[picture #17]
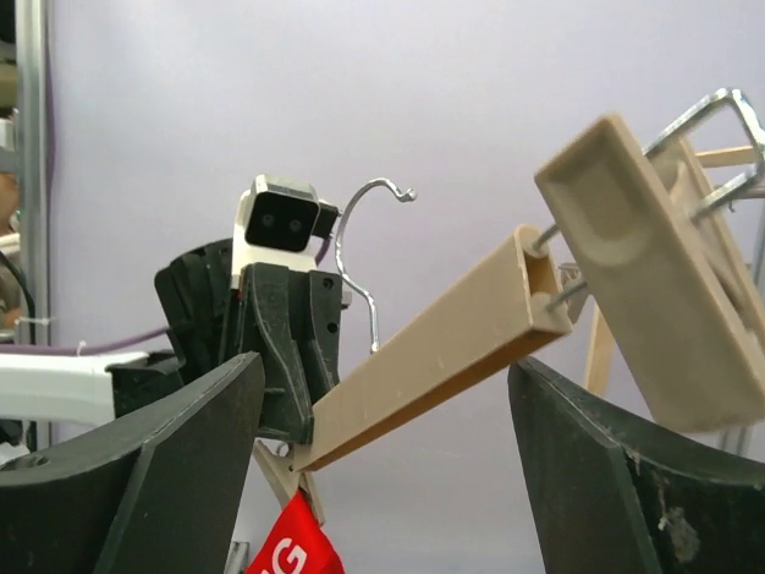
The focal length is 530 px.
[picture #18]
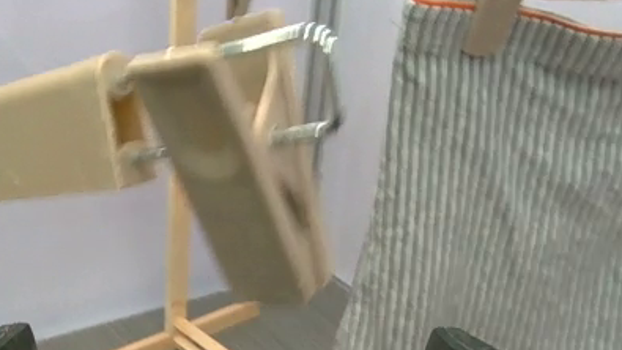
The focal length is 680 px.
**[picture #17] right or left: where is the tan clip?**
right

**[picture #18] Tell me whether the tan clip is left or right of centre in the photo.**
left

